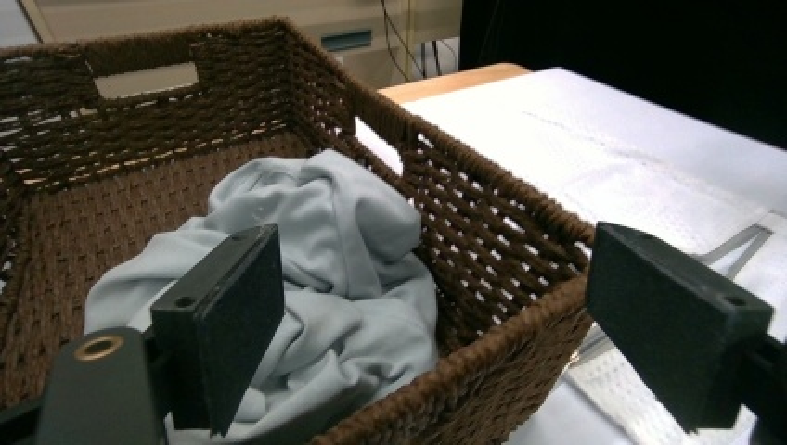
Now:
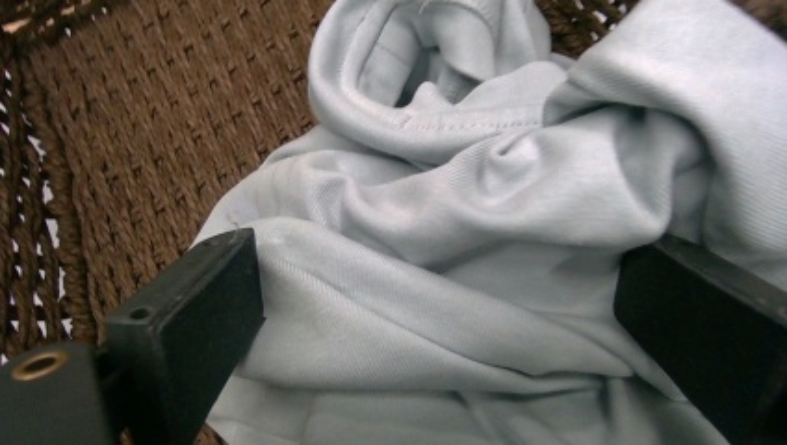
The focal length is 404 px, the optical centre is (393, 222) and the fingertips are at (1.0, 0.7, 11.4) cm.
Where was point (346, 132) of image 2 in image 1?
[224, 216]
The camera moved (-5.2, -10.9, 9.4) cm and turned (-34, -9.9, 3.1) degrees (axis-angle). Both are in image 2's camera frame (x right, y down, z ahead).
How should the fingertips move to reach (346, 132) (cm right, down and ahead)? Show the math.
Same point in image 1: (224, 216)
Lens distortion: small
Without the rotation = (224, 216) rotated by (34, 9.9, -3.1) degrees = (271, -40)
Shift in y = -40 - 132 = -172 px
Pixels from centre = -40 - 222 = -262 px
Depth = (focal length · move down - pixels from centre · move ahead) / shift = (404 · (-10.9) - (-262) · 9.4) / (-172) = (-4403.6 - (-2462.8)) / (-172) = -1940.8 / (-172) = 11.3 cm
Right of the camera = (x - centre x) · depth / focal length = (346 - 393) · 11.3 / 404 = -1.3 cm
Down from the camera = (y - centre y) · depth / focal length = (132 - 222) · 11.3 / 404 = -2.5 cm
Offset = (right, down, depth) - fingertips = (-1.3, -2.5, 11.3) - (1.0, 0.7, 11.4) = (-2.3, -3.2, -0.1) cm
Would the fingertips close on that exact spot? no
